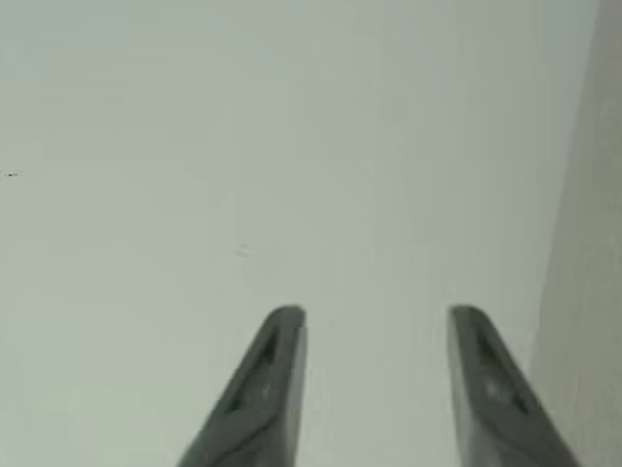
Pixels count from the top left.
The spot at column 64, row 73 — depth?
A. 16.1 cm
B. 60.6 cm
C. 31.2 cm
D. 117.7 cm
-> B.
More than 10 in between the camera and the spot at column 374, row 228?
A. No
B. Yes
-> B.
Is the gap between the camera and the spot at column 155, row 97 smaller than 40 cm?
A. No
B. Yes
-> A.
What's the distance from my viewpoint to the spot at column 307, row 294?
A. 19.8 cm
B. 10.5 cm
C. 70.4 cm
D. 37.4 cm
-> C.
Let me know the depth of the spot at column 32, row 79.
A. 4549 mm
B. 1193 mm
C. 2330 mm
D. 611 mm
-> D.
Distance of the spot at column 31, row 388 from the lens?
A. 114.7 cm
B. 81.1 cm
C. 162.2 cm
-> B.
